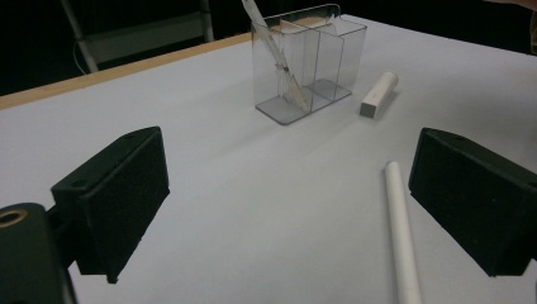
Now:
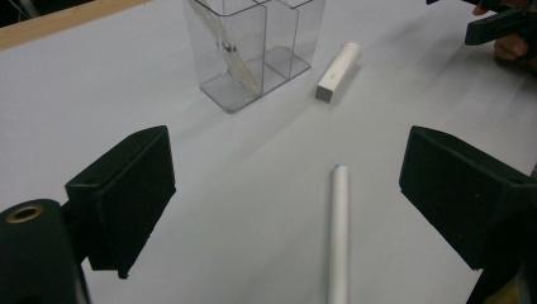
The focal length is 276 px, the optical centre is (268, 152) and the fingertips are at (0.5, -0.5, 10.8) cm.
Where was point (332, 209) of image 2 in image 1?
[389, 197]
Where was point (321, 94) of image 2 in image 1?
[365, 110]
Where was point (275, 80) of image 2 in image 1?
[322, 101]
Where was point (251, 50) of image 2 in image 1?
[303, 71]
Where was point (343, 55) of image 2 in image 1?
[382, 80]
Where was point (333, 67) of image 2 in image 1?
[374, 89]
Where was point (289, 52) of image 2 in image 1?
[333, 83]
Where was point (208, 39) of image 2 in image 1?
[268, 64]
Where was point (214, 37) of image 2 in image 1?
[274, 59]
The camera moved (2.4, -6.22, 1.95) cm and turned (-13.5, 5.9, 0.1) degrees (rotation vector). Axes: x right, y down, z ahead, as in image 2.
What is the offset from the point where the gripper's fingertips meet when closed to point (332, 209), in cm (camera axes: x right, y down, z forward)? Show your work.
In image 1: (389, 197)
Lens distortion: small
Corrected for the turn = (389, 197) rotated by (13.5, -5.9, -0.1) degrees = (355, 131)
Shift in y = 131 - 209 = -78 px
Pixels from centre = 131 - 152 = -21 px
Depth = (focal length × move down - pixels from centre × move ahead) / shift = (276 × (-6.22) - (-21) × 1.95) / (-78) = (-1716.72 - (-40.95)) / (-78) = -1675.77 / (-78) = 21.5 cm
Right of the camera = (x - centre x) × depth / focal length = (332 - 268) × 21.5 / 276 = 5.0 cm
Down from the camera = (y - centre y) × depth / focal length = (209 - 152) × 21.5 / 276 = 4.4 cm
From the fingertips = (right, down, depth) - fingertips = (5.0, 4.4, 21.5) - (0.5, -0.5, 10.8) = (4.5, 4.9, 10.7) cm
Between the fingers? no
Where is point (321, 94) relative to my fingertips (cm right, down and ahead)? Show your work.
In image 1: (365, 110)
Lens distortion: small
Corrected for the turn = (365, 110) rotated by (13.5, -5.9, -0.1) degrees = (339, 42)
Shift in y = 42 - 94 = -52 px
Pixels from centre = 42 - 152 = -110 px
Depth = (focal length × move down - pixels from centre × move ahead) / shift = (276 × (-6.22) - (-110) × 1.95) / (-52) = (-1716.72 - (-214.5)) / (-52) = -1502.22 / (-52) = 28.9 cm
Right of the camera = (x - centre x) × depth / focal length = (321 - 268) × 28.9 / 276 = 5.5 cm
Down from the camera = (y - centre y) × depth / focal length = (94 - 152) × 28.9 / 276 = -6.1 cm
From the fingertips = (right, down, depth) - fingertips = (5.5, -6.1, 28.9) - (0.5, -0.5, 10.8) = (5.0, -5.6, 18.1) cm
Between the fingers? no
